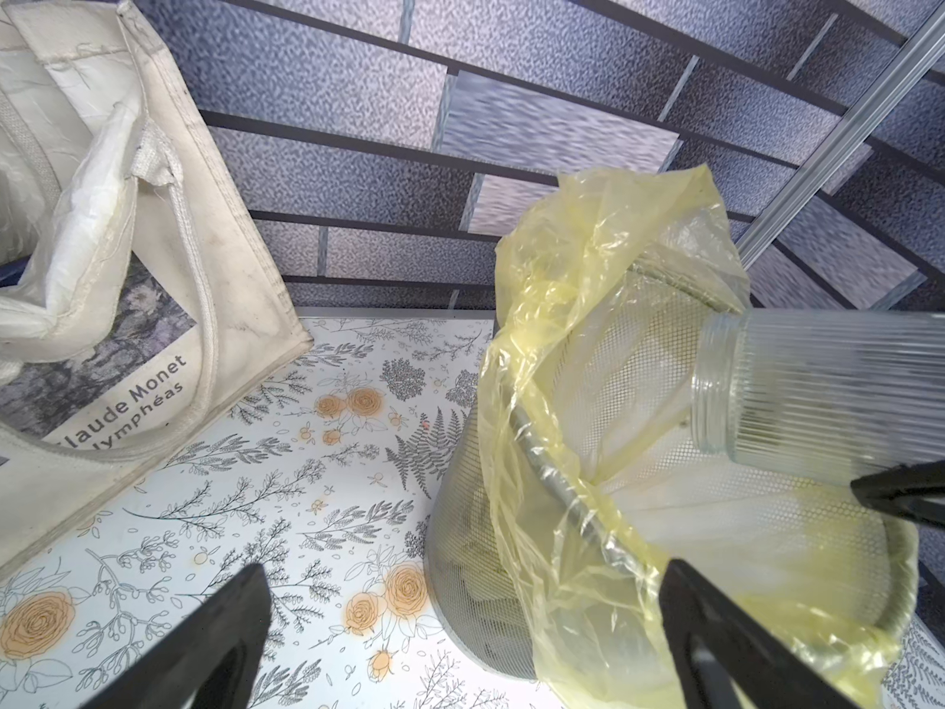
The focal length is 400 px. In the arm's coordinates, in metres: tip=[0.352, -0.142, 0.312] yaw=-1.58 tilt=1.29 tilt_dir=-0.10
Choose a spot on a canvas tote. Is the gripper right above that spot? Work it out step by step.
Canvas tote: pixel (101, 171)
Going straight down, the gripper lands: below the image
Error right in the image ≈ -0.223 m
Error up in the image ≈ 0.228 m
Image right, in the arm's axes = (cos(yaw), sin(yaw)) = (cos(-1.58), sin(-1.58)) = (-0.009, -1.000)
Image up, in the arm's axes = (-sin(yaw), cos(yaw)) = (1.000, -0.009)
Move = error right · image right + error up · image up = -0.223 · (-0.009, -1.000) + 0.228 · (1.000, -0.009) = (0.230, 0.221) m
Target = tip + move = (0.352, -0.142) + (0.230, 0.221) = (0.582, 0.079) m
Length of the move = √(0.230² + 0.221²) = 0.319 m
Lined up (within 0.02 m)? 0.319 ≥ 0.02, so no
